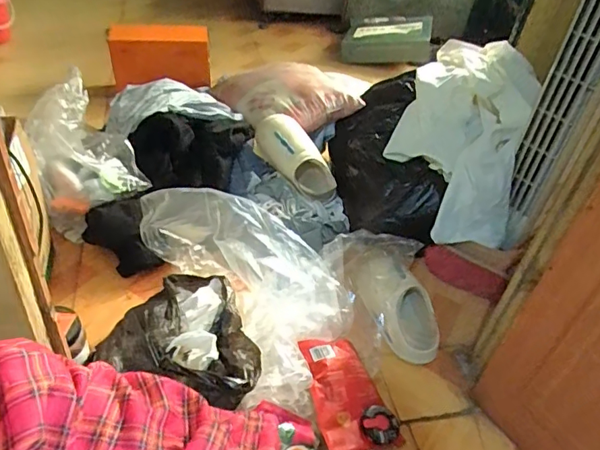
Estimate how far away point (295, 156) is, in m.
1.19
